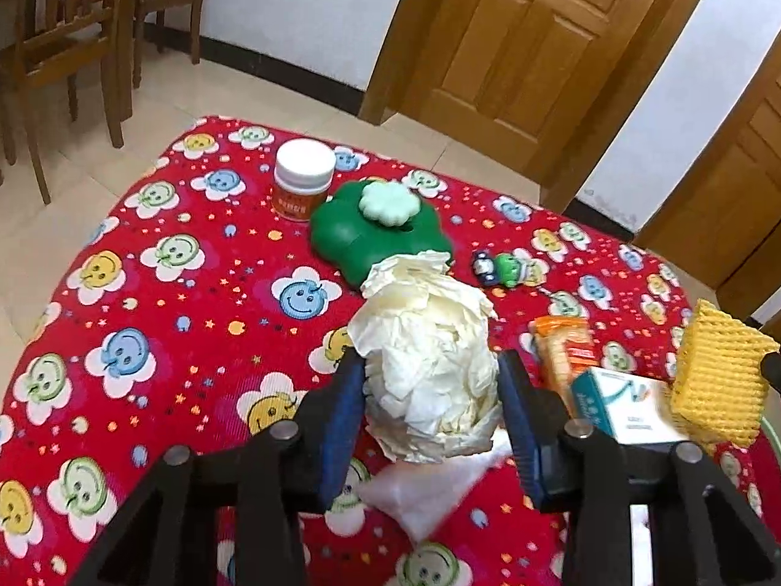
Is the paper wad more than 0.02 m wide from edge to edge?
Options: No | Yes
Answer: Yes
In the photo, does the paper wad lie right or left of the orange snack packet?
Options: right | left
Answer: left
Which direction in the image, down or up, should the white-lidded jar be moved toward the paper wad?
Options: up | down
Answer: down
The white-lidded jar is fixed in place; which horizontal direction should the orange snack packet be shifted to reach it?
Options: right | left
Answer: left
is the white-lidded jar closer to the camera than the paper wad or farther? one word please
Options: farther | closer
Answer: farther
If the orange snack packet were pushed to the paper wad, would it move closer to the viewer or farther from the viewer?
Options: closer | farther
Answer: closer
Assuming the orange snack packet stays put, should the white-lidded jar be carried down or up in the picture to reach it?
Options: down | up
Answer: down
